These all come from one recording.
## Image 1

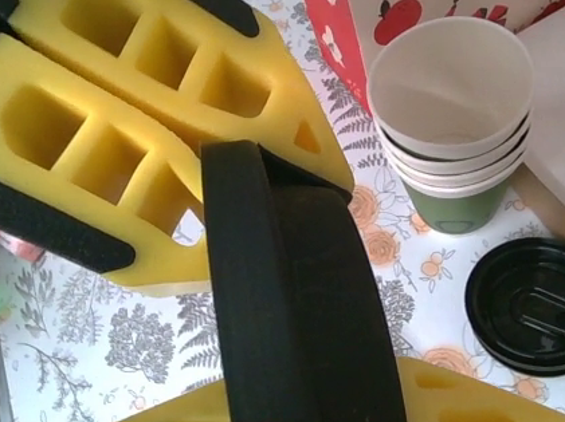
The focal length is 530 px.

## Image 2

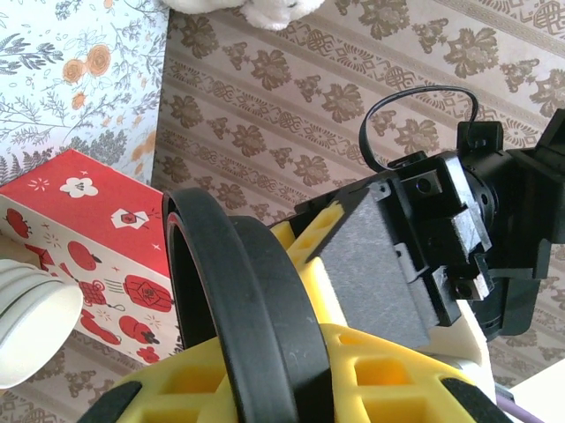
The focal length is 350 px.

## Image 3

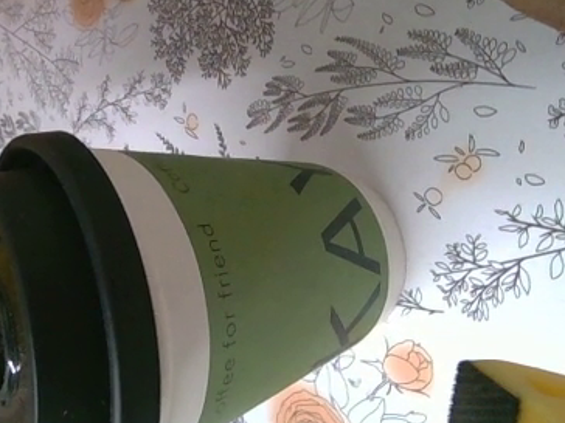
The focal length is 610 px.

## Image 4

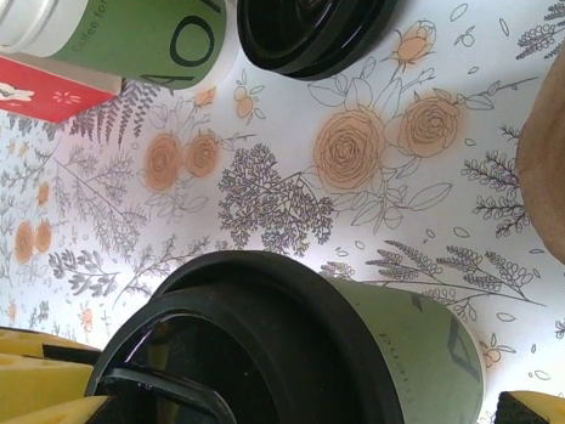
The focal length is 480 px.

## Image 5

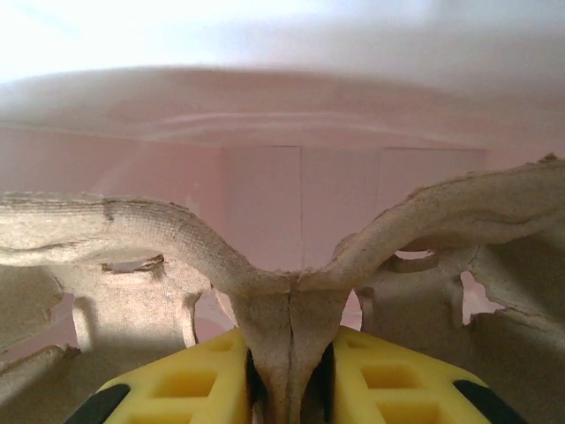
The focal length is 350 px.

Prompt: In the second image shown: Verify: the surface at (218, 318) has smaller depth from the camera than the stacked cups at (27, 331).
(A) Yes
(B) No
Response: (A)

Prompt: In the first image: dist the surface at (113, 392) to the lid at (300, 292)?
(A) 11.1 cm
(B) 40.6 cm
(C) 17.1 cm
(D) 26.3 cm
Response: (B)

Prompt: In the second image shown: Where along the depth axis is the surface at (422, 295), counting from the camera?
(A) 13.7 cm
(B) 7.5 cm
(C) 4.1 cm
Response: (A)

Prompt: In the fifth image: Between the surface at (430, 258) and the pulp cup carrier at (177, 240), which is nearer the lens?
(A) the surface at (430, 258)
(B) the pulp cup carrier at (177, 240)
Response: (B)

